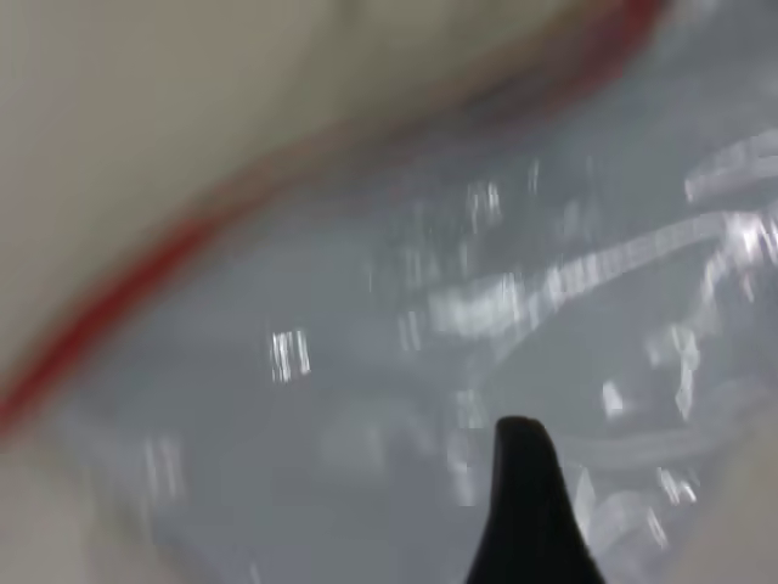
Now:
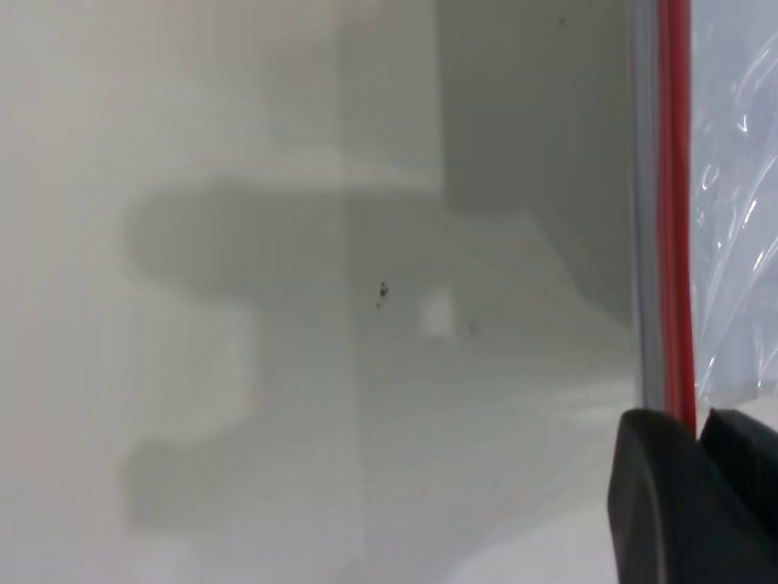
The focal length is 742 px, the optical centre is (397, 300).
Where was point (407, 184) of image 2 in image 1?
[347, 282]
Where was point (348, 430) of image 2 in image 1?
[272, 459]
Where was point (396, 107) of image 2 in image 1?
[348, 228]
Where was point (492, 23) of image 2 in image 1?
[423, 185]
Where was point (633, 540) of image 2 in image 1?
on the gripper
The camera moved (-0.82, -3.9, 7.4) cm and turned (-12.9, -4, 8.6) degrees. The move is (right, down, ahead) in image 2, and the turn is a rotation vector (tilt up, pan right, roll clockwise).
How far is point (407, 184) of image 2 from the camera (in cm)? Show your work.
Same point in image 1: (347, 282)
Lens distortion: small
With the camera's turn undone = (347, 282) rotated by (12.9, 4, -8.6) degrees = (383, 116)
Disparity in y = 116 − 184 = -68 px
Pixels from centre = 116 − 300 = -184 px
Depth = (focal length × move down − pixels from centre × move ahead) ÷ disparity = (742 × (-3.9) − (-184) × 7.4) ÷ (-68) = (-2893.8 − (-1361.6)) ÷ (-68) = -1532.2 ÷ (-68) = 22.5 cm
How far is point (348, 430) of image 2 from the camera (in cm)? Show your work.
Same point in image 1: (272, 459)
Lens distortion: small
With the camera's turn undone = (272, 459) rotated by (12.9, 4, -8.6) degrees = (339, 302)
Disparity in y = 302 − 430 = -128 px
Pixels from centre = 302 − 300 = 2 px
Depth = (focal length × move down − pixels from centre × move ahead) ÷ disparity = (742 × (-3.9) − 2 × 7.4) ÷ (-128) = (-2893.8 − 14.8) ÷ (-128) = -2908.6 ÷ (-128) = 22.7 cm
